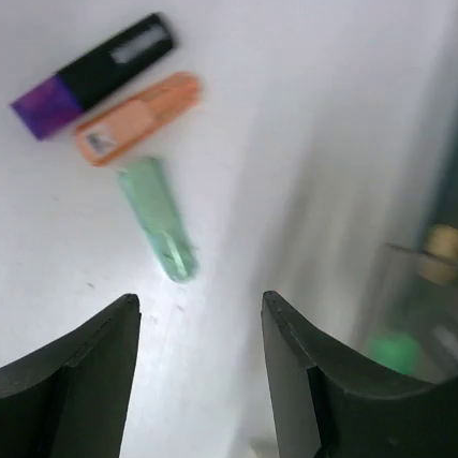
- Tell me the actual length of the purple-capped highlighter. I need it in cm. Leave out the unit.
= 10.2
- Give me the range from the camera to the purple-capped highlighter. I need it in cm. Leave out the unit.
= 24.2
